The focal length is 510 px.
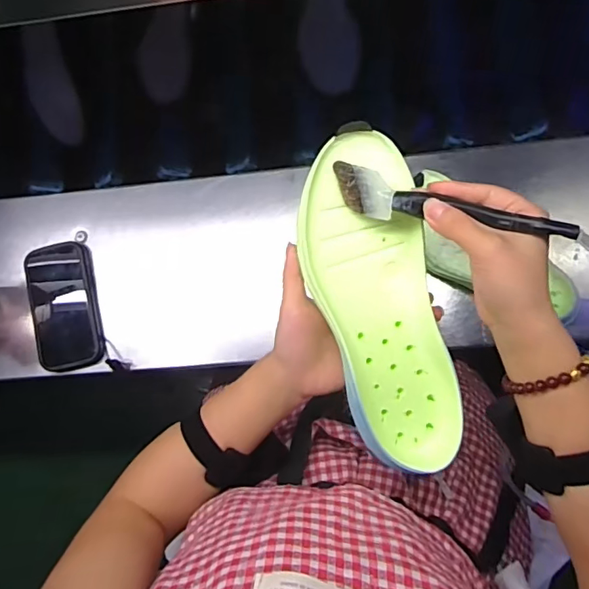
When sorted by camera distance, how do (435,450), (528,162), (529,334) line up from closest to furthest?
(529,334)
(435,450)
(528,162)

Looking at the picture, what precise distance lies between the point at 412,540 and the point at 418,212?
0.725ft

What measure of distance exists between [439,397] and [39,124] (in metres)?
0.66

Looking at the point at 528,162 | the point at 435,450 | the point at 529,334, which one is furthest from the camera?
the point at 528,162

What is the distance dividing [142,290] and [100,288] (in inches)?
2.17

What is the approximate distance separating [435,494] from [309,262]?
9.69 inches

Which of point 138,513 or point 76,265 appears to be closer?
point 138,513

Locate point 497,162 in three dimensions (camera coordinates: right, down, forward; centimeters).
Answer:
(24.5, -15.9, 61.4)

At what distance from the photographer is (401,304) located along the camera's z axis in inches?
16.05

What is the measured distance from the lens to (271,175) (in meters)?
0.64

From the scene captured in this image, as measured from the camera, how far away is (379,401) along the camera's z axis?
0.41 metres

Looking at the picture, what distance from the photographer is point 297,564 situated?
282 millimetres

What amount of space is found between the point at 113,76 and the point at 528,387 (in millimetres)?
682

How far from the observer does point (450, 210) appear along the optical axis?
34.3cm

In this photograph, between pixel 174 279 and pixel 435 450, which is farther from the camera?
pixel 174 279

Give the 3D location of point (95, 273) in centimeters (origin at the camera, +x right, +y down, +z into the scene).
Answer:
(-25.8, -2.8, 66.0)

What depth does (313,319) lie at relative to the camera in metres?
0.41

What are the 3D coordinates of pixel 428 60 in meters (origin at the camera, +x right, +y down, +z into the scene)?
(0.190, -0.332, 0.721)

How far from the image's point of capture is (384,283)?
40.8cm

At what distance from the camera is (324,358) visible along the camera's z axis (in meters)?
0.42

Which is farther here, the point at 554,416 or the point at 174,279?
the point at 174,279

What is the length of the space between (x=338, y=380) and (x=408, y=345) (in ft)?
0.21

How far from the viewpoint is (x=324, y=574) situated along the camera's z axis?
11.03 inches
